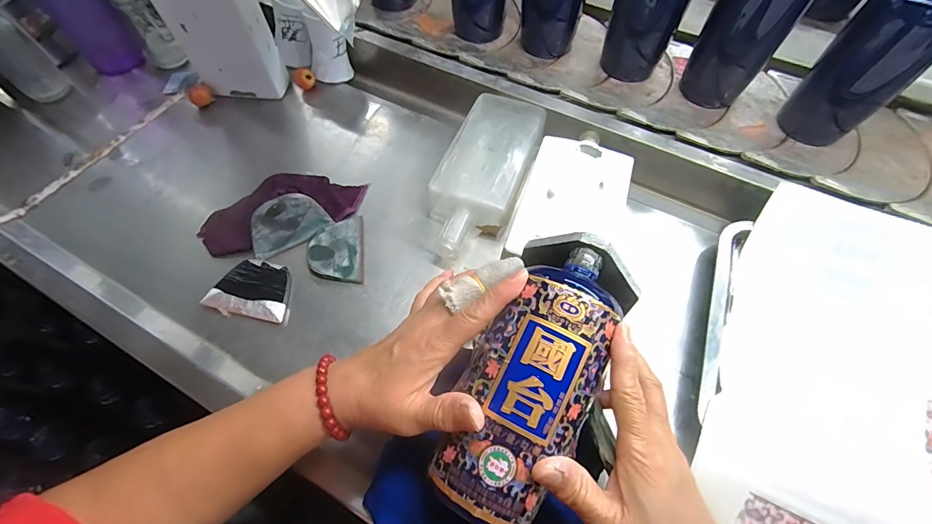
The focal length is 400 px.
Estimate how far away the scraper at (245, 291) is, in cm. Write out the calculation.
Edge pixels: (199, 301), (286, 315)
Real span ≈ 9.0 cm
Span in the image = √((286 − 199)² + (315 − 301)²) = 88 px
Depth = focal length × real span ÷ span in the image = 400 × 9.0 ÷ 88 = 40.9 cm
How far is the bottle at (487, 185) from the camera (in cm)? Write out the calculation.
Edge pixels: (511, 98), (446, 257)
Real span ≈ 19.4 cm
Span in the image = √((511 − 446)² + (257 − 98)²) = 172 px
Depth = focal length × real span ÷ span in the image = 400 × 19.4 ÷ 172 = 45.1 cm
